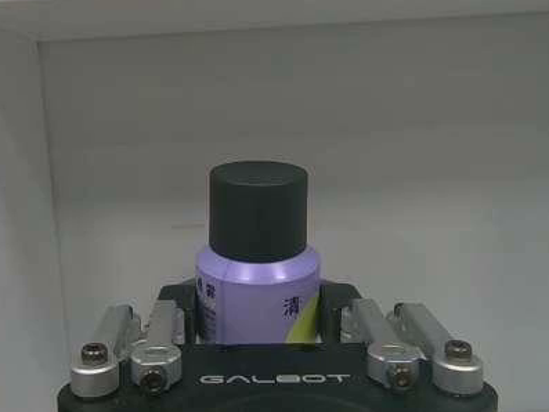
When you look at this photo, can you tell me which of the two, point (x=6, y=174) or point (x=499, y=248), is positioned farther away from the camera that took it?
It's point (x=499, y=248).
